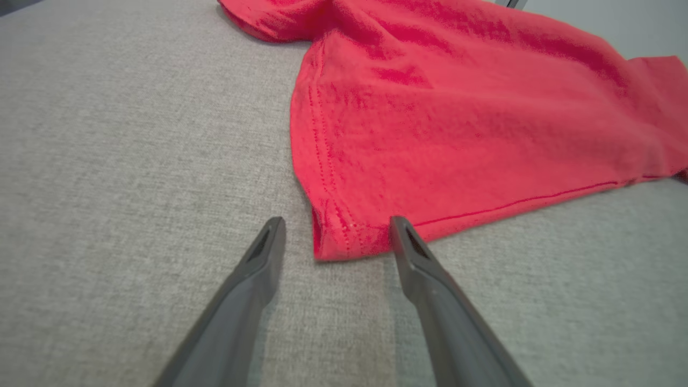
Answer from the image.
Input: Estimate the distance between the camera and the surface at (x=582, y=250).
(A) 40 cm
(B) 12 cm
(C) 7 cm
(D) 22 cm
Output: B
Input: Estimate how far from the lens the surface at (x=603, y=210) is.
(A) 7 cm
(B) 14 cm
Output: B
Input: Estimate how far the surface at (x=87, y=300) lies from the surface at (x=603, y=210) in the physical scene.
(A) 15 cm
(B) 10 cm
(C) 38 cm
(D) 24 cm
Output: D
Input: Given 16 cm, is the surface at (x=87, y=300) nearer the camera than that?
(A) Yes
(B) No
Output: A
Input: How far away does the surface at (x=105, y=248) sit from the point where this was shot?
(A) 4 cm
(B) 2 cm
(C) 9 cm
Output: C
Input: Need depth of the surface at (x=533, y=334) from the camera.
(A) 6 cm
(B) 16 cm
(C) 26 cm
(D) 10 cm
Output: D
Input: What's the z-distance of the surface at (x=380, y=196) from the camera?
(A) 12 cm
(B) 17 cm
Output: A
